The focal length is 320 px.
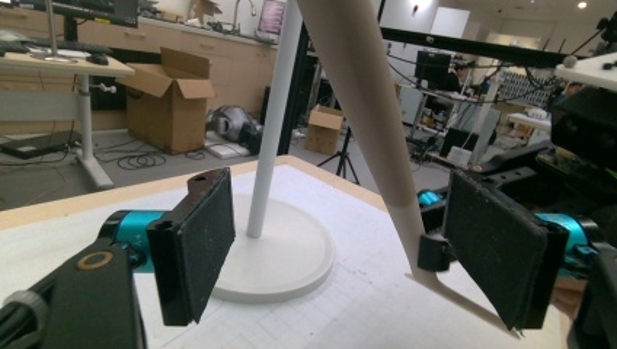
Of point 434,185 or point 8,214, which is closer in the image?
point 8,214

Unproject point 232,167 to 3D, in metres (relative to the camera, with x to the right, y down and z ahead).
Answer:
(-0.145, -0.012, 0.598)

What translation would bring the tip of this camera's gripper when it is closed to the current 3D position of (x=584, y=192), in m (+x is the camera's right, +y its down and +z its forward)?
(0.136, 0.002, 0.052)

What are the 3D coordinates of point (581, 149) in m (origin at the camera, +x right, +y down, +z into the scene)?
(0.145, -0.014, 0.167)

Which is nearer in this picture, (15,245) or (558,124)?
(558,124)

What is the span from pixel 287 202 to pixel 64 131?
216.4 centimetres

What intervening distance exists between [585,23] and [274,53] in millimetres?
3855

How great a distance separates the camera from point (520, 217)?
6.8 centimetres

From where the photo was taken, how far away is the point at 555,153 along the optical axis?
183 mm

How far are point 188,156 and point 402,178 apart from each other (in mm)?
2297

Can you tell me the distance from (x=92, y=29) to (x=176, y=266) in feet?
8.507

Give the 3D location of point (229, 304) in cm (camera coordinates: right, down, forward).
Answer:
(-7.6, 12.4, 30.0)

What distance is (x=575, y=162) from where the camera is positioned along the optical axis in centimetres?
17.3

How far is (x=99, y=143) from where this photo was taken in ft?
6.983

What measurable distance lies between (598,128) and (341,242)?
0.324 metres

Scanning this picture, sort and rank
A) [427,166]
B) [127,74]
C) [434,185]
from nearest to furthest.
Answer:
[127,74], [434,185], [427,166]

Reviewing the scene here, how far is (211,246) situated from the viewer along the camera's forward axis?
83 mm

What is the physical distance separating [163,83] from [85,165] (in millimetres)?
686

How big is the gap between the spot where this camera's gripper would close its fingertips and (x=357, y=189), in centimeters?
52.6

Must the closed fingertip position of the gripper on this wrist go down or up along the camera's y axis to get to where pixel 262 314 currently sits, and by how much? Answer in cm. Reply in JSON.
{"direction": "down", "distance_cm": 12.5}

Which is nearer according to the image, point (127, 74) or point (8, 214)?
point (8, 214)

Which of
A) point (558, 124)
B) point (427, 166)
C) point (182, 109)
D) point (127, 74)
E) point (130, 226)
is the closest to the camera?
point (130, 226)

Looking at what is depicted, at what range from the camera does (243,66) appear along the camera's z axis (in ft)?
10.184

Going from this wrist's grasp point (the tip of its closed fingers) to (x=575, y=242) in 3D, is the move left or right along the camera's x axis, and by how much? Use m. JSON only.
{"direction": "right", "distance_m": 0.051}

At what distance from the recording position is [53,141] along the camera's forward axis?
1.875m

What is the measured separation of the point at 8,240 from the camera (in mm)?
319

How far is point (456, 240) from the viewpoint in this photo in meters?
0.096
